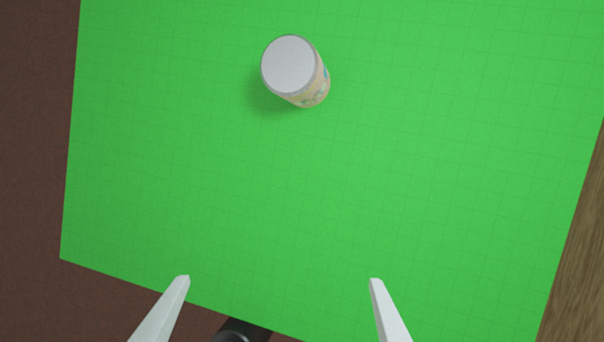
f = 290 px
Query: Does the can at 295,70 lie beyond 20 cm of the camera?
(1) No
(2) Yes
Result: 2
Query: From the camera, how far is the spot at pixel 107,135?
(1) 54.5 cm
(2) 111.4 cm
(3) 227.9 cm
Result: 1
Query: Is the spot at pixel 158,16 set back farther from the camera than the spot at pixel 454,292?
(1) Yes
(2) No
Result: 1
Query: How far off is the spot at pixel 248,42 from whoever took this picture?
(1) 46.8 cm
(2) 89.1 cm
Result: 1
